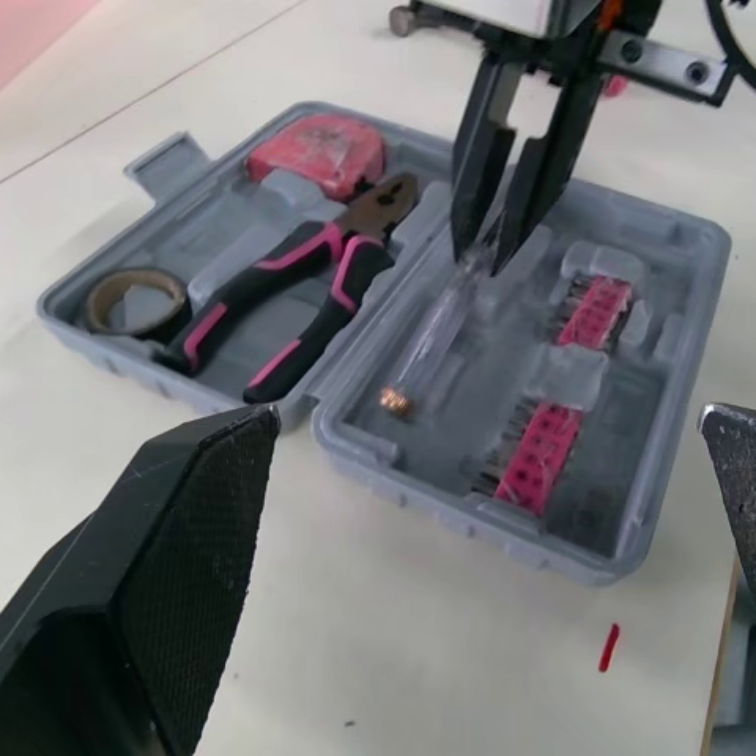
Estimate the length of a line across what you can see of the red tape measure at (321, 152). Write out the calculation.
True size: about 6.2 cm
Edges: (268, 139), (382, 168)
Size in the image = sqrt((382 - 268)^2 + (168 - 139)^2) = 118 px
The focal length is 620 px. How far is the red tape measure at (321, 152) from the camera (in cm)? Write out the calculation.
Distance from the camera = focal length * true size / size in the image = 620 * 6.2 / 118 = 32.6 cm
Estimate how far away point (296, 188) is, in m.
0.302
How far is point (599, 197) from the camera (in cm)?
30.7
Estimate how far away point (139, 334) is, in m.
0.239
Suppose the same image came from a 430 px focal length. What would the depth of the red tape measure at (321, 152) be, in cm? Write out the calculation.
Distance from the camera = focal length * true size / size in the image = 430 * 6.2 / 118 = 22.6 cm
